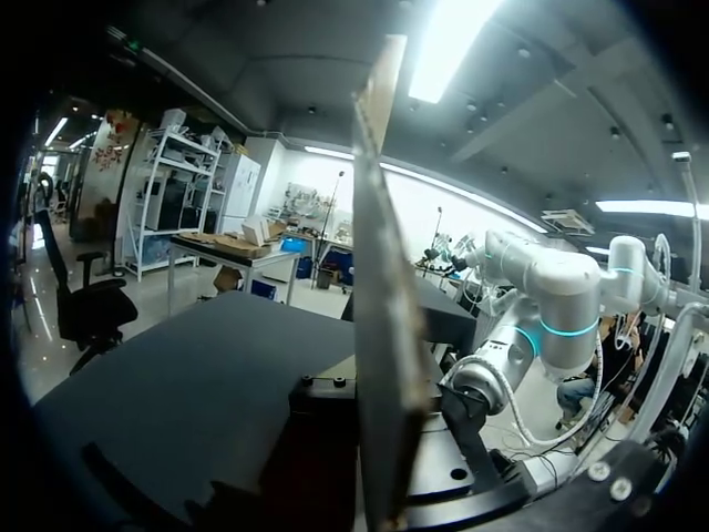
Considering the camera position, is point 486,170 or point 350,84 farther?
point 486,170

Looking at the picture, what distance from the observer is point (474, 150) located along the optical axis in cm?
324.4

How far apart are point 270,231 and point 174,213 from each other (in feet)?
5.911

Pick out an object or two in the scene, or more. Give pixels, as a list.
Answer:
- cardboard panel (382, 334)

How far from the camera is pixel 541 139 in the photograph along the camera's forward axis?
2.318m

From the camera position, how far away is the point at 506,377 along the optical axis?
265 millimetres

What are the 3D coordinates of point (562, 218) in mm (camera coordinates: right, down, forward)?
(3848, -1079, 3240)

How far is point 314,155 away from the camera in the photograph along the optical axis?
178.36 inches

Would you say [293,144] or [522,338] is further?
[293,144]

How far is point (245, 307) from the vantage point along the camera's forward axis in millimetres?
624

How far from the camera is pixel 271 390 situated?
346mm

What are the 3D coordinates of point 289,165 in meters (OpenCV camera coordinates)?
(-1.633, -2.367, 4.519)

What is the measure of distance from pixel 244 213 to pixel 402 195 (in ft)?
10.466

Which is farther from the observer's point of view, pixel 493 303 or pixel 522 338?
pixel 493 303

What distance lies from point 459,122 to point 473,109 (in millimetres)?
541

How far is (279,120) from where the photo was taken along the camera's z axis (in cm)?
387.7

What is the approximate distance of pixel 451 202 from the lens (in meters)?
4.789

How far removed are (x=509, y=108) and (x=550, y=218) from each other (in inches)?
114.60
